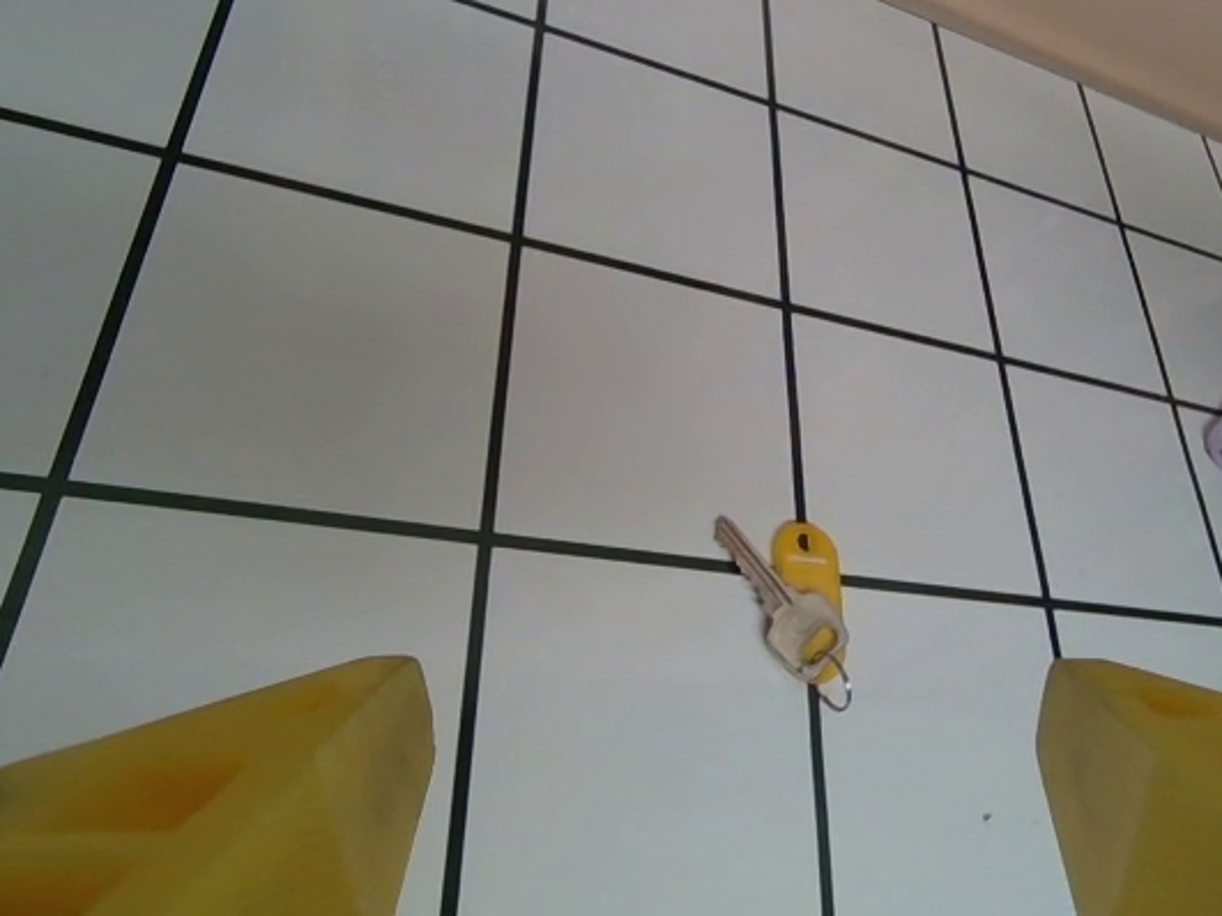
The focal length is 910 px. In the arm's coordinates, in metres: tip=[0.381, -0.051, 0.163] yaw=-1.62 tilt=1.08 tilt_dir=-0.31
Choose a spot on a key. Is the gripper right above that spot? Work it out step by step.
Key: at (797, 615)
Where the gripper would land: (438, 829)
Error right in the image ≈ 0.096 m
Error up in the image ≈ 0.062 m
Image right, in the arm's axes = (cos(yaw), sin(yaw)) = (cos(-1.62), sin(-1.62)) = (-0.049, -0.999)
Image up, in the arm's axes = (-sin(yaw), cos(yaw)) = (0.999, -0.049)
Move = error right · image right + error up · image up = 0.096 · (-0.049, -0.999) + 0.062 · (0.999, -0.049) = (0.057, -0.099) m
Goal = tip + move = (0.381, -0.051) + (0.057, -0.099) = (0.438, -0.150) m
Length of the move = √(0.057² + (-0.099)²) = 0.114 m
Lined up (within 0.02 m)? 0.114 ≥ 0.02, so no
